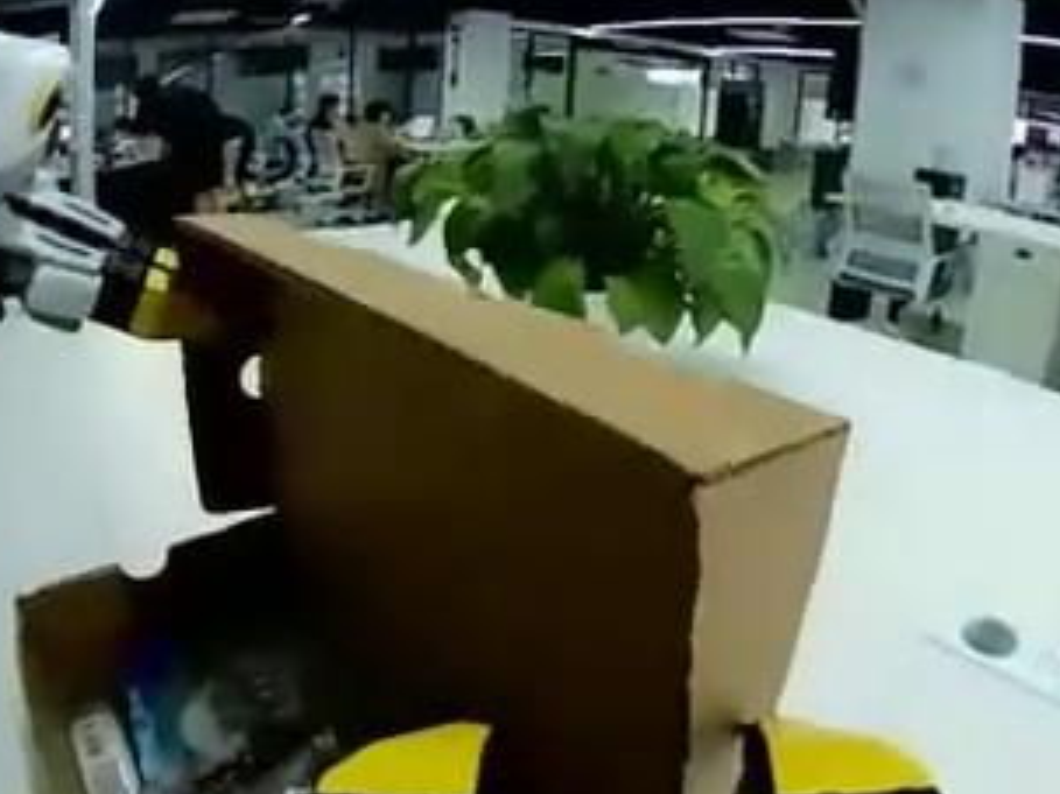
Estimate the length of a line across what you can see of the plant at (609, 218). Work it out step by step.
Physical size ≈ 34.4 cm
Edge pixels: (422, 162), (774, 268)
Apparent size = sqrt((774 - 422)^2 + (268 - 162)^2) = 368 px
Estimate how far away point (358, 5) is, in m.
5.422
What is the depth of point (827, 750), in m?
0.094
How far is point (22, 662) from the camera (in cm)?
22.6
